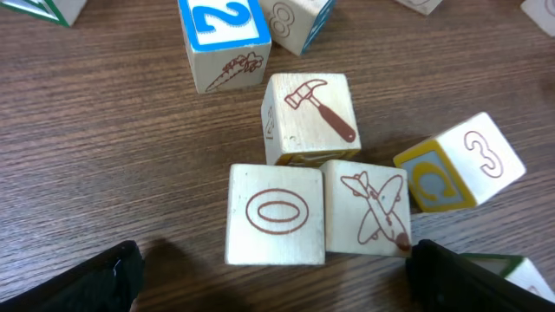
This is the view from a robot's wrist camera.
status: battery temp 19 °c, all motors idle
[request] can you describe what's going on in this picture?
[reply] a bunch of wooden toy blocks with pictures, numbers and letters on them are scattered on a dark wooden surface. two blocks sit side by side near the middle, with more around them. black gripper fingers poke in at the bottom left and right.
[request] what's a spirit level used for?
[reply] it's used to check whether a surface is perfectly horizontal or vertical.
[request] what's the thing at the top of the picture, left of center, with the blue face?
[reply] a wooden block with a number 2
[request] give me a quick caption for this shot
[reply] a gripper reaches in over printed wooden blocks on a dark wood tabletop.
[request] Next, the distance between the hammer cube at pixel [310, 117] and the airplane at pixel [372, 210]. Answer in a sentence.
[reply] I get 3.9 cm.
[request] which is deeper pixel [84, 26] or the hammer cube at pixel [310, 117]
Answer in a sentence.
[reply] My answer is pixel [84, 26].
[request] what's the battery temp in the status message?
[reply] 19 °c
